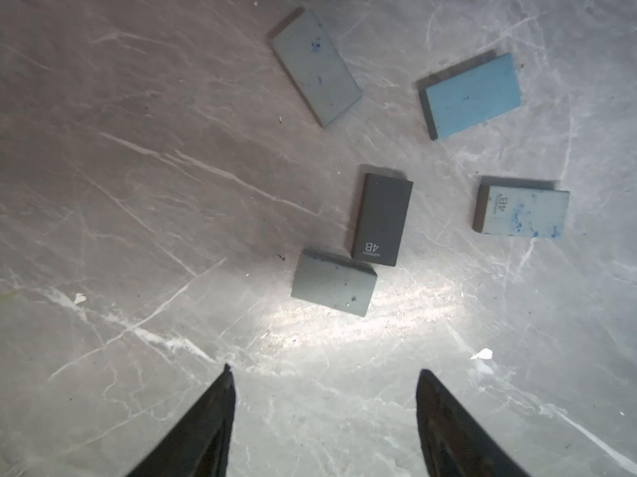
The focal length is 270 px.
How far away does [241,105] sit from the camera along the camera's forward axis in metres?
0.14

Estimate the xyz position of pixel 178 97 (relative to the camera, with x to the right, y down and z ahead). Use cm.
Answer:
(-7.3, -7.0, 14.2)

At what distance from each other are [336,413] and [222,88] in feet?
0.64

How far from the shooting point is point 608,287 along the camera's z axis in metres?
0.16

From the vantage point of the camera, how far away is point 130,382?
174mm

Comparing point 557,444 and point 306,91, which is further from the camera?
point 557,444

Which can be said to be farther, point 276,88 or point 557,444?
point 557,444

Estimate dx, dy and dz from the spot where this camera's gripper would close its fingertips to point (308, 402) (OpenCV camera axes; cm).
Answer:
(-0.9, 5.0, 7.8)

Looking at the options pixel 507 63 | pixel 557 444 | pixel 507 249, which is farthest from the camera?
pixel 557 444

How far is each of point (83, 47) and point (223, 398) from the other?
0.17 m

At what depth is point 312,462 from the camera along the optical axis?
0.600ft

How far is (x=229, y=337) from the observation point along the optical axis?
0.548 feet

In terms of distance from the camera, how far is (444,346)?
165mm

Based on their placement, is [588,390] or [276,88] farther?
[588,390]

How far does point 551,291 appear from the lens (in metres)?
0.16

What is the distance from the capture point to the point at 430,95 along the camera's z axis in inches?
5.15

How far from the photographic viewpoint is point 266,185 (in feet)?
0.49

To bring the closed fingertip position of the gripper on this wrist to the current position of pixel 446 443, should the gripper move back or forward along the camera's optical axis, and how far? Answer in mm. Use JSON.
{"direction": "back", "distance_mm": 24}

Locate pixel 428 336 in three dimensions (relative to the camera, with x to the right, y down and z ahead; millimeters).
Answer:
(69, 56, 164)

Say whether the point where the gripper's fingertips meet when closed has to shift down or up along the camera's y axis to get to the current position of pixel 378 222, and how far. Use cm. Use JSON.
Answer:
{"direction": "up", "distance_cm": 5.7}

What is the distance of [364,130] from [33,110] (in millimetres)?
175

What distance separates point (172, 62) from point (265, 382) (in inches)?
7.03

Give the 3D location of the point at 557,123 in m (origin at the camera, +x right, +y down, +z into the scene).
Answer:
(0.131, -0.059, 0.141)

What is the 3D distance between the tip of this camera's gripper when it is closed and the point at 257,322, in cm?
8.0

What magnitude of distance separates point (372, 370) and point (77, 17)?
0.24 meters

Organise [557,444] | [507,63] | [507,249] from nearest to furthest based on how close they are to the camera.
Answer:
[507,63], [507,249], [557,444]

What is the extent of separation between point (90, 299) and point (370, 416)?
0.19 metres
